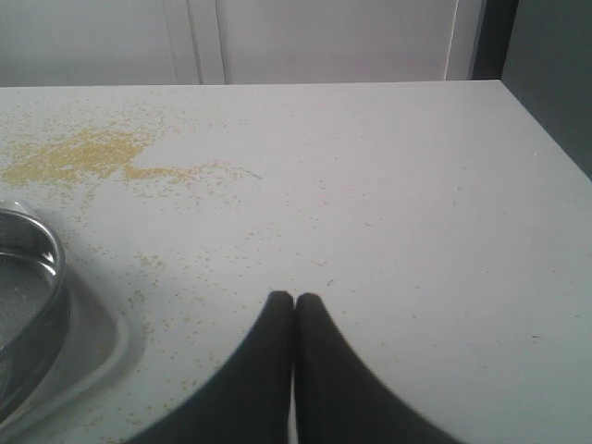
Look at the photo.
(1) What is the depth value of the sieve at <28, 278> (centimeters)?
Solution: 36.0 cm
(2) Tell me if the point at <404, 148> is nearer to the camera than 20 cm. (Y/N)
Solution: N
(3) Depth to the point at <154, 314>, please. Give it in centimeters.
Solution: 33.7 cm
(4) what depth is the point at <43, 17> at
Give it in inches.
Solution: 32.7 in
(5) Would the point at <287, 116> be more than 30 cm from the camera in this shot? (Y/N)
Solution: Y
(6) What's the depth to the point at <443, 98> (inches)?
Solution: 24.6 in
